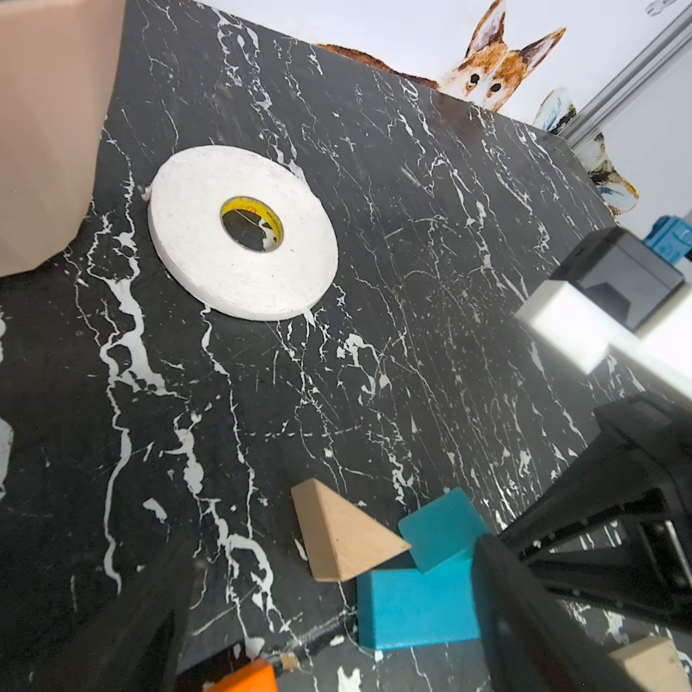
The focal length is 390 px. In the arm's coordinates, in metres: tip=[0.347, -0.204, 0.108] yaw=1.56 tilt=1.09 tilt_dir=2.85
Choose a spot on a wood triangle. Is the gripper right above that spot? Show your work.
Wood triangle: pixel (341, 537)
Where the gripper would land: (228, 572)
Error right in the image ≈ 0.040 m
Error up in the image ≈ 0.012 m
Image right, in the arm's axes = (cos(yaw), sin(yaw)) = (cos(1.56), sin(1.56)) = (0.011, 1.000)
Image up, in the arm's axes = (-sin(yaw), cos(yaw)) = (-1.000, 0.011)
Move = error right × image right + error up × image up = 0.040 × (0.011, 1.000) + 0.012 × (-1.000, 0.011) = (-0.012, 0.040) m
Target = tip + move = (0.347, -0.204) + (-0.012, 0.040) = (0.335, -0.164) m
Distance to move = √((-0.012)² + 0.040²) = 0.042 m
Lined up (within 0.02 m)? 0.042 ≥ 0.02, so no
